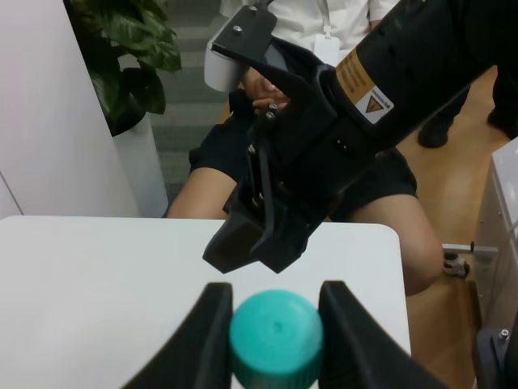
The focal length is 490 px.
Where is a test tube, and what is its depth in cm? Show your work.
Location: (276, 341)
Edge pixels: (229, 339), (322, 339)
Span in pixels = 322 - 229 = 93 px
Actual span: about 2.0 cm
Depth = focal length * actual span / span in pixels = 490 * 2.0 / 93 = 10.5 cm
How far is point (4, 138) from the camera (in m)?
0.76
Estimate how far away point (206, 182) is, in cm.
102.1
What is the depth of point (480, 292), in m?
1.47
